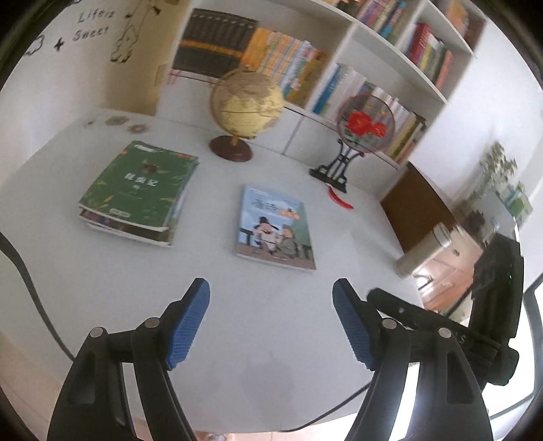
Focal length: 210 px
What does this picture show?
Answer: A wide-angle view past black gripper fingers shows a white tabletop with books, a globe and a magnifying glass on a stand, with bookshelves behind it.
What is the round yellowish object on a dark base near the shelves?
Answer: It is a globe.
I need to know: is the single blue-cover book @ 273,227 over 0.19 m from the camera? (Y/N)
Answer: Y
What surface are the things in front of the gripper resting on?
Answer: A white tabletop.
